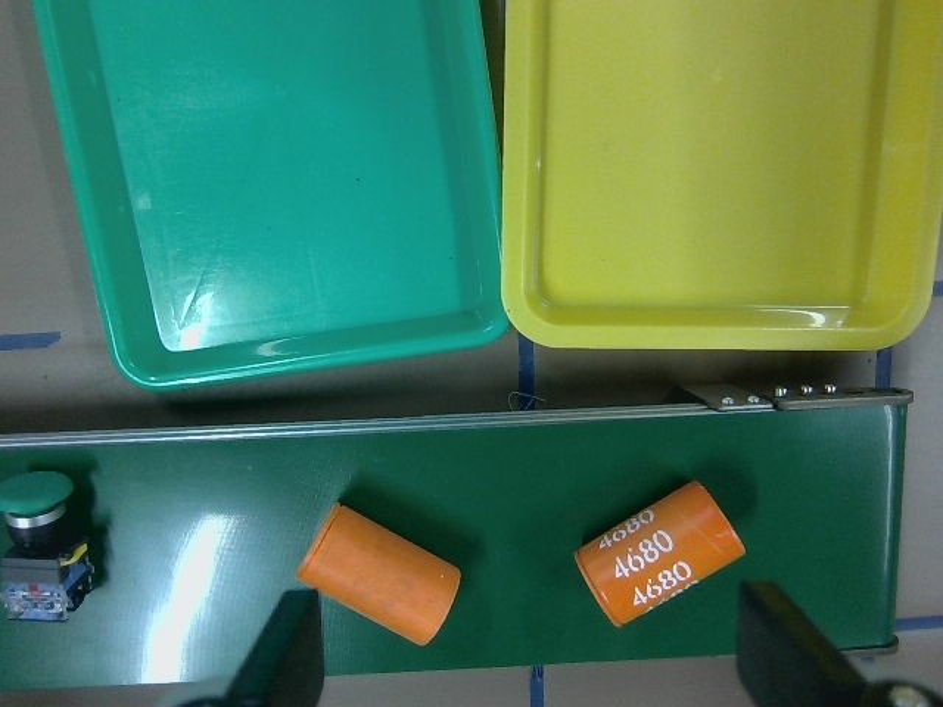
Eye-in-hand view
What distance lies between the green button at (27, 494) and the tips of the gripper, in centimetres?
~33.7 centimetres
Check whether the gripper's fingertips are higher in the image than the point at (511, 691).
yes
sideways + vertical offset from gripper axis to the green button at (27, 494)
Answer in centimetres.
25.9 centimetres left / 4.4 centimetres down
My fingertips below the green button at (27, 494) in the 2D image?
yes
